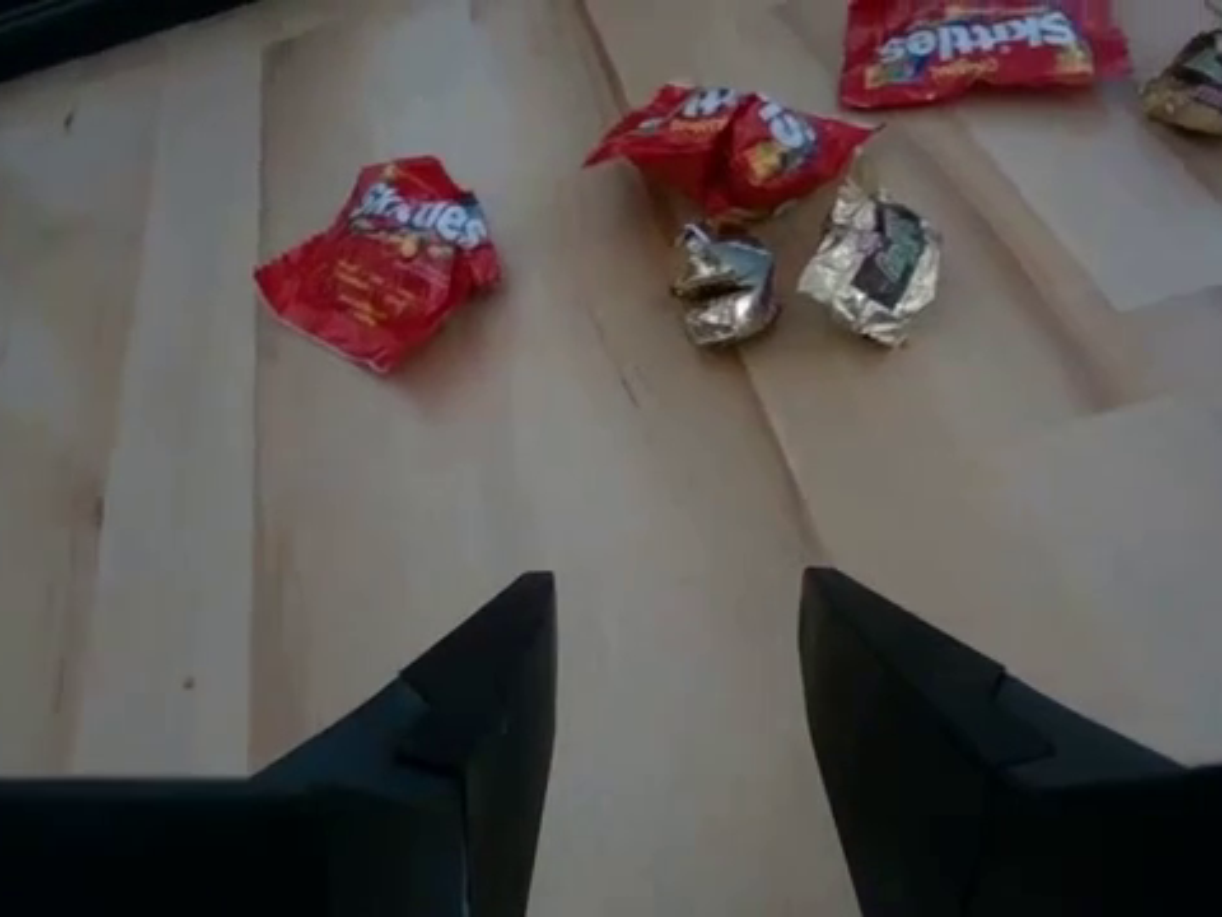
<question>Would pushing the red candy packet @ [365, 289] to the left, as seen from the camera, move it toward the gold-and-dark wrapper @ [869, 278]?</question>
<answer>no</answer>
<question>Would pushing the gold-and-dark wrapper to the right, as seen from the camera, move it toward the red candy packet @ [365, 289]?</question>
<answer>no</answer>
